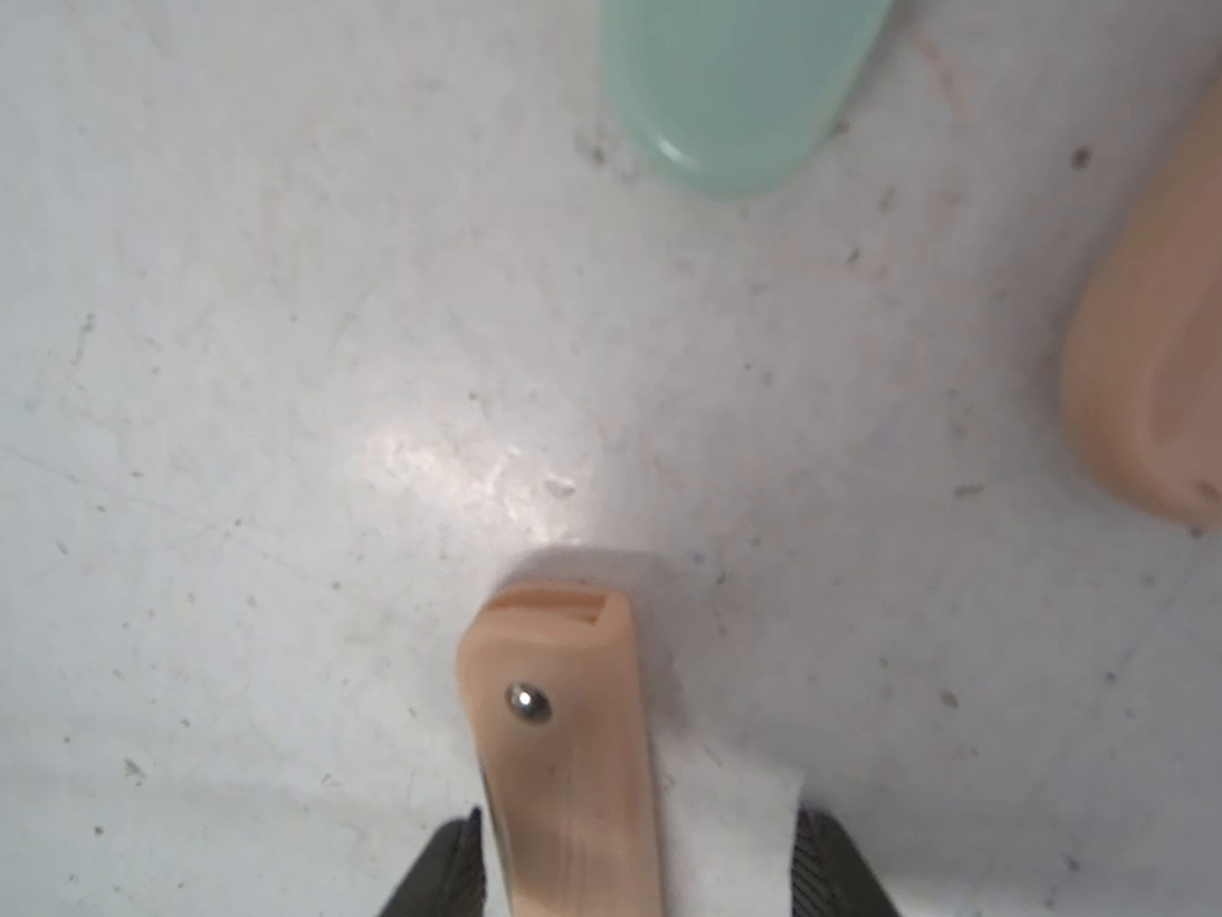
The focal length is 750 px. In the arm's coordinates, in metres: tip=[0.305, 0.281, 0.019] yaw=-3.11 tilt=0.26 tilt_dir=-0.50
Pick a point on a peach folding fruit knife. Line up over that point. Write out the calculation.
Peach folding fruit knife: pixel (578, 810)
Going straight down, the gripper lands at: (638, 861)
Offset right in the image ≈ -0.007 m
Offset up in the image ≈ 0.010 m
Image right, in the arm's axes = (cos(yaw), sin(yaw)) = (cos(-3.11), sin(-3.11)) = (-1.000, -0.032)
Image up, in the arm's axes = (-sin(yaw), cos(yaw)) = (0.032, -1.000)
Move = offset right × image right + offset up × image up = -0.007 × (-1.000, -0.032) + 0.010 × (0.032, -1.000) = (0.007, -0.010) m
Goal = tip + move = (0.305, 0.281) + (0.007, -0.010) = (0.312, 0.271) m
Distance to move = √(0.007² + (-0.010)²) = 0.012 m
Lined up to begin with (within 0.02 m)? 0.012 < 0.02, so yes
